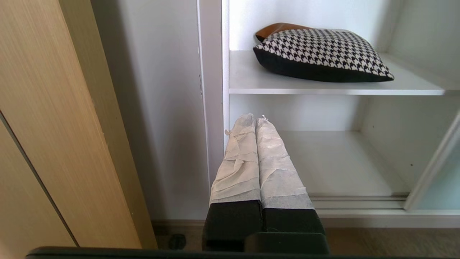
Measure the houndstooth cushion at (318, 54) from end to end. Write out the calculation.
Physical span ~ 38.0 cm
Edge pixels: (254, 52), (379, 57)
Span in the image = sqrt((379 - 254)**2 + (57 - 52)**2) = 125 px
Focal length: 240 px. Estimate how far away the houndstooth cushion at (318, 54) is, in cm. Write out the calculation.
Depth = focal length * physical span / span in the image = 240 * 38.0 / 125 = 73.0 cm
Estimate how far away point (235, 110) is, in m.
1.210
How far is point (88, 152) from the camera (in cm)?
31.8
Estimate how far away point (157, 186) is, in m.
0.760
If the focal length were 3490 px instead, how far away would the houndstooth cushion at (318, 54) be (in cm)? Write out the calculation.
Depth = focal length * physical span / span in the image = 3490 * 38.0 / 125 = 1061.0 cm
